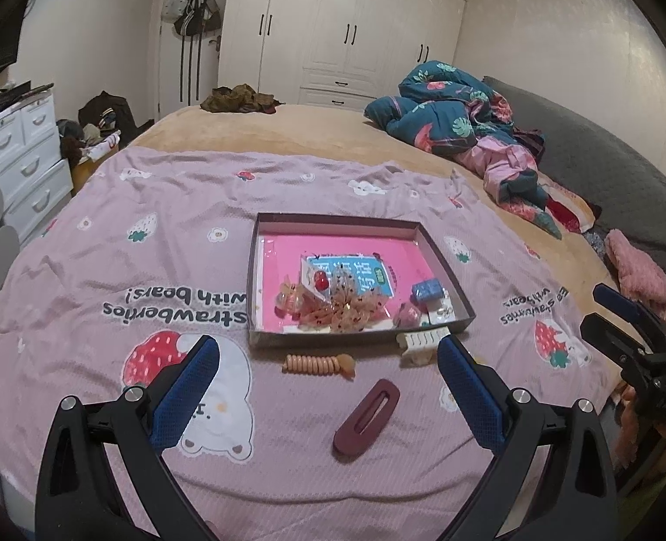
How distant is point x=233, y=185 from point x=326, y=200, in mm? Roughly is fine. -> 198 millimeters
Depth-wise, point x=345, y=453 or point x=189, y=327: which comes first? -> point x=345, y=453
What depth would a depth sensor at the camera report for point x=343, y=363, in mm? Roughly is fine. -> 285 millimeters
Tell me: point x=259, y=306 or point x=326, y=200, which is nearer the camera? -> point x=259, y=306
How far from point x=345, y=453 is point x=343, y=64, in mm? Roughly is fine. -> 2832 millimeters
